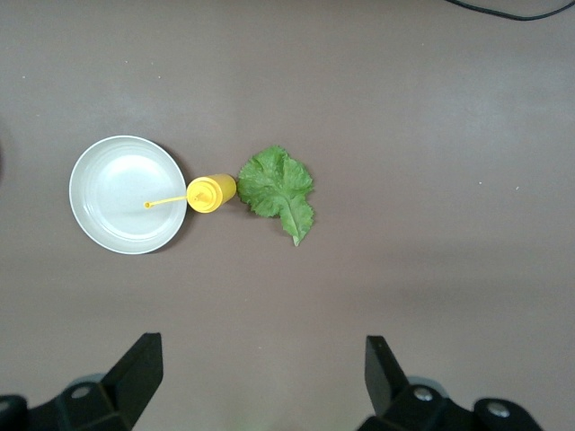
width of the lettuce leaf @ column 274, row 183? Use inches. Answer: About 5.6 inches, judging by the image.
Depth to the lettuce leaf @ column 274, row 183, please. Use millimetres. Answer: Approximately 583 millimetres.
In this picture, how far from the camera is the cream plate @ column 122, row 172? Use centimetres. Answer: I'd estimate 58.9 centimetres.
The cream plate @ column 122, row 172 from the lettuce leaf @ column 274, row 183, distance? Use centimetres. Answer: 26.0 centimetres or so.
